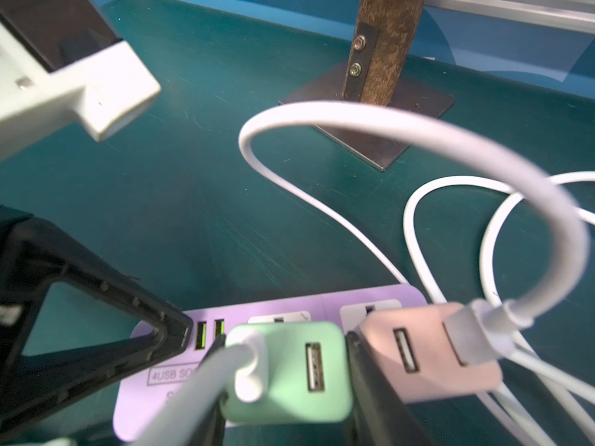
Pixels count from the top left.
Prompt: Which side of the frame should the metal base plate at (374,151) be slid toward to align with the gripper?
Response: Left.

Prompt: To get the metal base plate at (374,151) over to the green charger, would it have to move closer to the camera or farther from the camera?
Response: Closer.

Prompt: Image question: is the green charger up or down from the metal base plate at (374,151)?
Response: Down.

